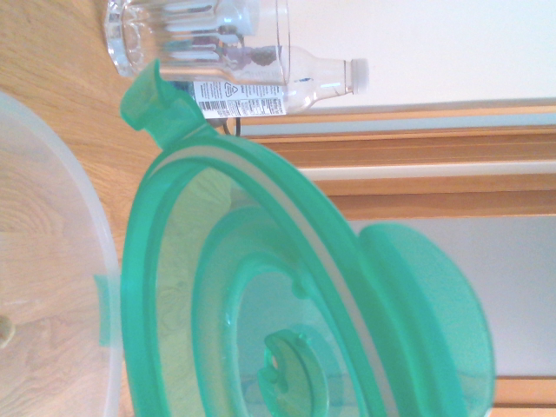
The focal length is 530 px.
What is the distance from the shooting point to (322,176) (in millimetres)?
2172

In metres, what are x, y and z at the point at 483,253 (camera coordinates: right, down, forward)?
(0.848, 0.205, 2.208)

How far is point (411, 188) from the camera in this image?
7.138ft

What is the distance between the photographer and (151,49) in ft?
1.344

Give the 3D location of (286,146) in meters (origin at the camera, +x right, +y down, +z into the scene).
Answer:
(0.027, -0.230, 2.097)

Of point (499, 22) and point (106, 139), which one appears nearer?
point (106, 139)

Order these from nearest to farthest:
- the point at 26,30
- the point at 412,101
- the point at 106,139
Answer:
the point at 26,30, the point at 106,139, the point at 412,101

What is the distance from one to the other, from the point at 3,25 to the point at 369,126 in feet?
5.708

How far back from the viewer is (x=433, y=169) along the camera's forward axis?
2100 mm

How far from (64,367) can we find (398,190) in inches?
77.47

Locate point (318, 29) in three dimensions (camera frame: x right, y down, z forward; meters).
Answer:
(0.061, -0.273, 0.827)

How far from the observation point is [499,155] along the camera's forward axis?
199.7 centimetres

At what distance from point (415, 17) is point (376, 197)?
1.477m

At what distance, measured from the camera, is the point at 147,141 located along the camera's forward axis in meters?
0.481

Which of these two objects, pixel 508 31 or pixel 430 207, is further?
pixel 430 207

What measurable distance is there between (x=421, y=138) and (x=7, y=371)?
1.919 meters

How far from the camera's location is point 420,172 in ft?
6.998

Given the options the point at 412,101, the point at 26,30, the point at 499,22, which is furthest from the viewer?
the point at 412,101

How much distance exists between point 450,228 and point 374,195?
0.344 meters

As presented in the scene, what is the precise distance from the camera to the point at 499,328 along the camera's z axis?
2.237m

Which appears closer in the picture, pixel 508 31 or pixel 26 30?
pixel 26 30

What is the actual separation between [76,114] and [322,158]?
174.5 centimetres

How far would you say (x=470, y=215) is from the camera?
2193mm
